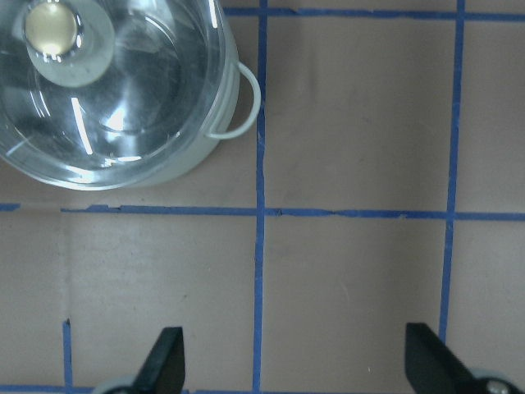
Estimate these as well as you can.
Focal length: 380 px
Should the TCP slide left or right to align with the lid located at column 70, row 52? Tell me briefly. To reach the lid located at column 70, row 52, the hand has to go left.
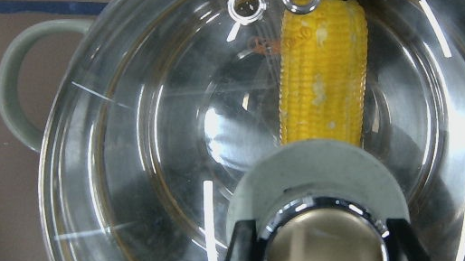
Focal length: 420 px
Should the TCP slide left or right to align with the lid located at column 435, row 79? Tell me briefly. To reach the lid located at column 435, row 79, the hand has to go right.
